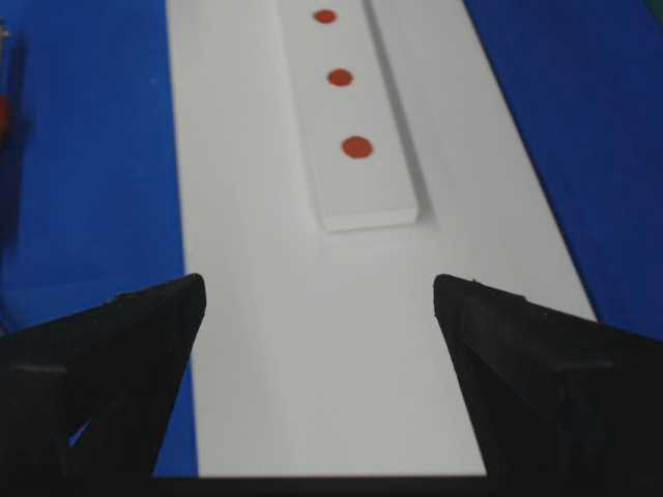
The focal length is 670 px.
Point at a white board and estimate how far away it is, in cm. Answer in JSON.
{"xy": [310, 362], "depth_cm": 34.8}
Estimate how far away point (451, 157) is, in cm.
41.7
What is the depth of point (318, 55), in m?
0.459
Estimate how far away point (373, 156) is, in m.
0.404
